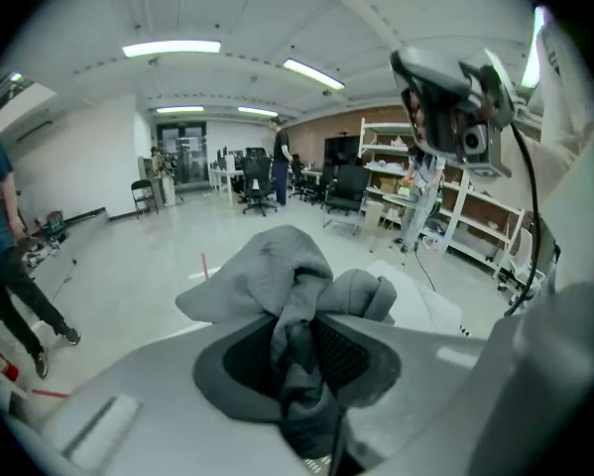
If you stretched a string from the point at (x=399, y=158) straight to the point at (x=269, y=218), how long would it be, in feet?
About 9.4 feet.
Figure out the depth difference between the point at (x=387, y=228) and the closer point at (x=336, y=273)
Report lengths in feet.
About 3.7 feet.
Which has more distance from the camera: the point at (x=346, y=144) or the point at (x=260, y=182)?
The point at (x=346, y=144).
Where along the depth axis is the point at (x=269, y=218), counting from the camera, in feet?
About 8.4 feet.
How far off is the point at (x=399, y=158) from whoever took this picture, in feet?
About 8.2 feet.
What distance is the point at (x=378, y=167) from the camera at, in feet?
About 8.3 feet.
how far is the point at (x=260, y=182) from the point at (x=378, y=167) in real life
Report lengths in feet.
About 7.3 feet.
